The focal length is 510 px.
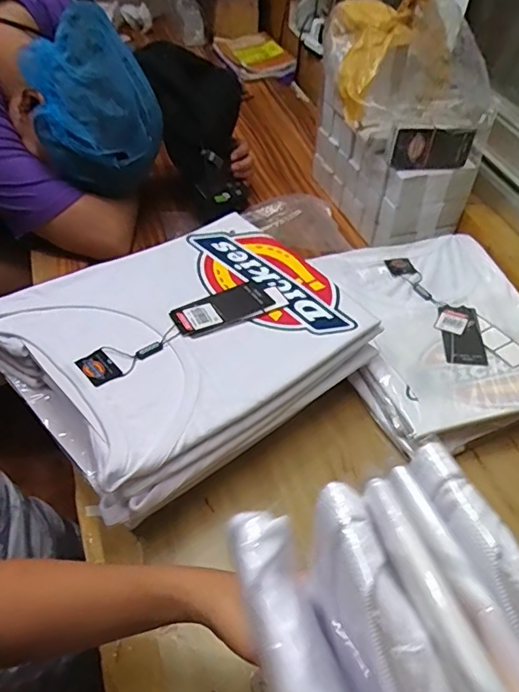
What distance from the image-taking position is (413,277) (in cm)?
73.6

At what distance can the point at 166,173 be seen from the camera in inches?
34.62

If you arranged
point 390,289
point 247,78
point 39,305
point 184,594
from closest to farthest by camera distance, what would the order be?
1. point 184,594
2. point 39,305
3. point 390,289
4. point 247,78

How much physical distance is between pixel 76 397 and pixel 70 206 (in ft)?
1.245

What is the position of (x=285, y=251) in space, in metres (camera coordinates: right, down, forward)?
(0.033, -0.110, 0.658)

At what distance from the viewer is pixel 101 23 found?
75.7 cm

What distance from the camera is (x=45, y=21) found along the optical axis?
2.907 ft

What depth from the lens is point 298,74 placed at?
4.285 ft

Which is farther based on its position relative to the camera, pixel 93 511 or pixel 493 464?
pixel 493 464

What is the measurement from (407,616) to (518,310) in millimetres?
633

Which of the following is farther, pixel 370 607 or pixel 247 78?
pixel 247 78

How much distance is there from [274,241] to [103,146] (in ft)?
0.857

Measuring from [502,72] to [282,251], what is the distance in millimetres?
604

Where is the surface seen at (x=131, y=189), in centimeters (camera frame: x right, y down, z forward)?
(-19.6, -23.1, 83.8)

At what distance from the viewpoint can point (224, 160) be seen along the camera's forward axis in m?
0.852

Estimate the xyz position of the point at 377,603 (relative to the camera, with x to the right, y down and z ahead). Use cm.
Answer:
(3.8, 8.2, 15.0)

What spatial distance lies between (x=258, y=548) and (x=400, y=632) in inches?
2.06

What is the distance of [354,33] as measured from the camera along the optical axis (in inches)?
31.18

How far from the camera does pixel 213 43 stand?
1424 millimetres

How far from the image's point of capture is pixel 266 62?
4.357 ft

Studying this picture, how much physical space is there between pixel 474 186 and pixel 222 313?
1.598 ft

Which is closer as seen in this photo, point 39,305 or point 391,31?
point 39,305

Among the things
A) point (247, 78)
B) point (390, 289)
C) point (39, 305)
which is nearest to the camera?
point (39, 305)
